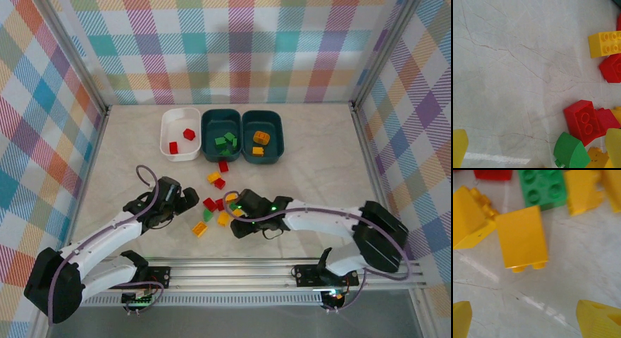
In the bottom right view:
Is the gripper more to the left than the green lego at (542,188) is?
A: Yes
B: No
A
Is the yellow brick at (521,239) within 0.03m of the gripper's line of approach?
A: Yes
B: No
B
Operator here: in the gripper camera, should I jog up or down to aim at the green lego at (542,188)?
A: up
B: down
A
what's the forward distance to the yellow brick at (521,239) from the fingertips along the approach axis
0.023m
